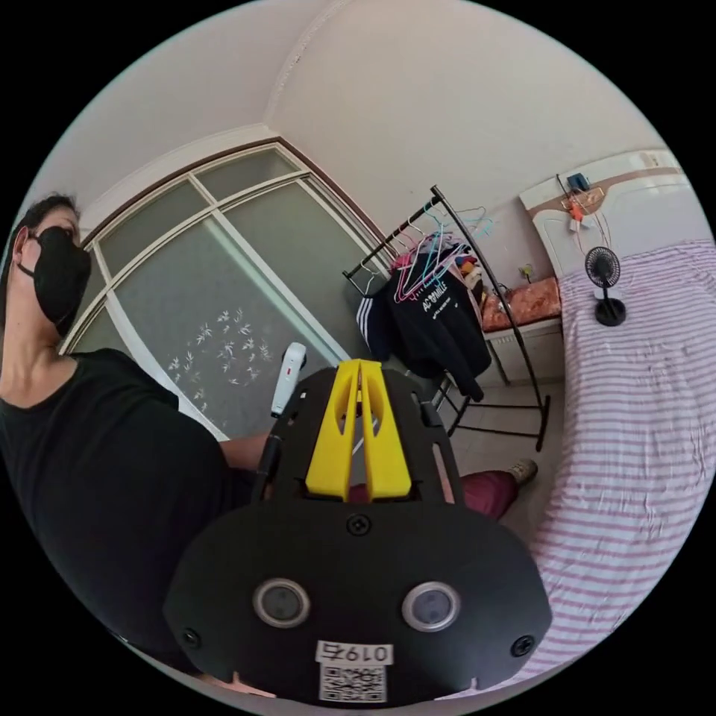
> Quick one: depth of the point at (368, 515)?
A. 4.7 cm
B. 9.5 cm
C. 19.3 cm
A. 4.7 cm
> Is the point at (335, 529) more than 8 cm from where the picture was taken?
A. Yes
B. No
B. No
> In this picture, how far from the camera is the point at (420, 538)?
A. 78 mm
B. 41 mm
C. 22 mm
B. 41 mm
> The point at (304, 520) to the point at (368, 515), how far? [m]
0.017 m
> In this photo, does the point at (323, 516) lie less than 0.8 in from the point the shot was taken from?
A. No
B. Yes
A. No
